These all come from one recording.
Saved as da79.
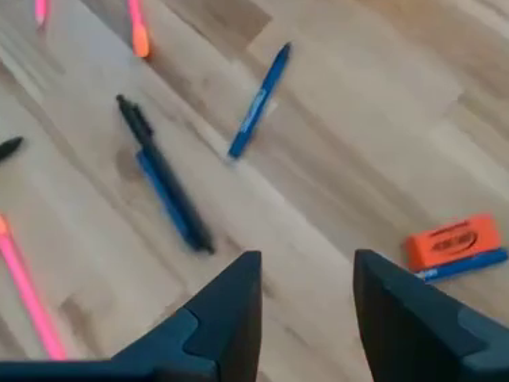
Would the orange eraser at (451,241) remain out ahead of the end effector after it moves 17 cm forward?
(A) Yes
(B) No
(B) No

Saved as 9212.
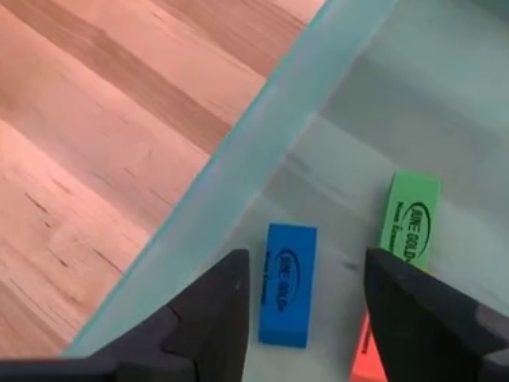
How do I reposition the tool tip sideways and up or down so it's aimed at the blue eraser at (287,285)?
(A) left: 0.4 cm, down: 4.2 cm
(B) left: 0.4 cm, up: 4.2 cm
(A) left: 0.4 cm, down: 4.2 cm

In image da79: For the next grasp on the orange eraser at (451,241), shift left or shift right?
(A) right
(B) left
(A) right

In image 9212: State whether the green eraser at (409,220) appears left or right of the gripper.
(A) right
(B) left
(A) right

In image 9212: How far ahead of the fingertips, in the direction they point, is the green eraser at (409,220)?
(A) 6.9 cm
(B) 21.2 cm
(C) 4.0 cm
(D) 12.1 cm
(A) 6.9 cm

